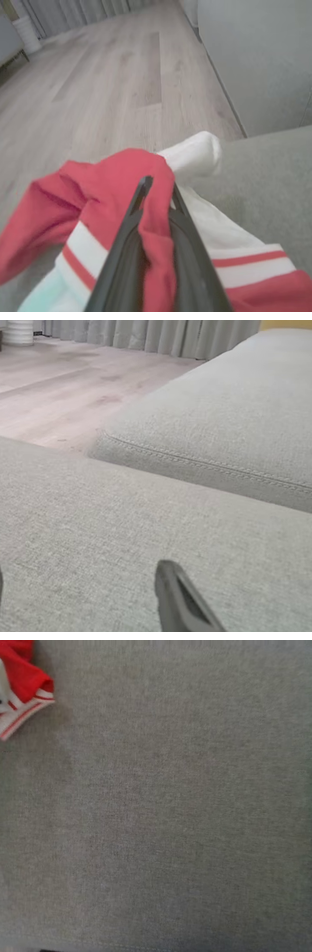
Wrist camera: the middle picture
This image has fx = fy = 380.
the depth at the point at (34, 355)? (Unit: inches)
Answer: approx. 112.1 inches
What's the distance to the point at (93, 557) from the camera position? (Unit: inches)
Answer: approx. 6.6 inches
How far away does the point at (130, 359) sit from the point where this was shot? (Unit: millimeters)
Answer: approx. 3165 millimeters
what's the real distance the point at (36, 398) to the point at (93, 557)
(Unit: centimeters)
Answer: approx. 182.7 centimeters
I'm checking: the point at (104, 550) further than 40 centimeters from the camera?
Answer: no
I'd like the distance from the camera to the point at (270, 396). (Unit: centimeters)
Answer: approx. 62.9 centimeters
